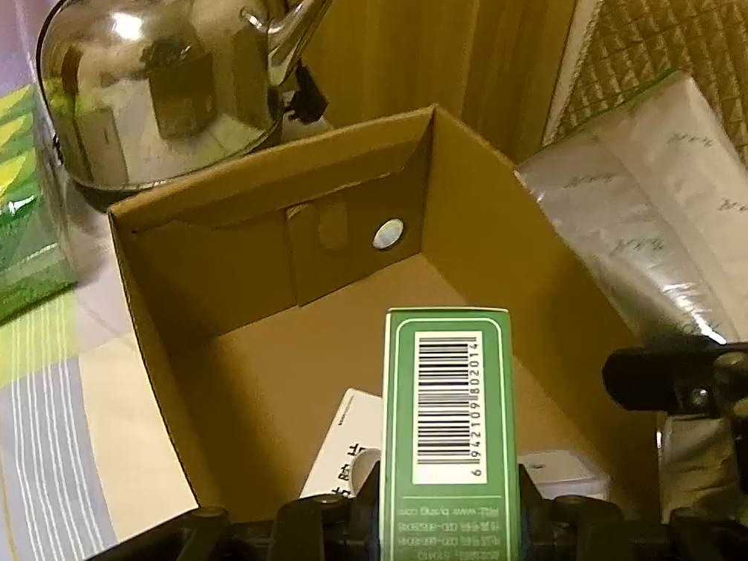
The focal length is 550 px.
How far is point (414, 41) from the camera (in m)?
0.616
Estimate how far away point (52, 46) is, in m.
0.308
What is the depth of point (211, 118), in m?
0.399
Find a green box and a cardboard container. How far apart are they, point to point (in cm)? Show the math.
Green box: at (448, 456), depth ≈ 11.6 cm
Cardboard container: at (259, 285), depth ≈ 33.3 cm
Gap in the image plane ≈ 13.5 cm
Depth gap = 33.3 - 11.6 = 21.7 cm
Distance = √(gap in the image plane² + depth gap²) = √(13.5² + 21.7²) = 25.6 cm
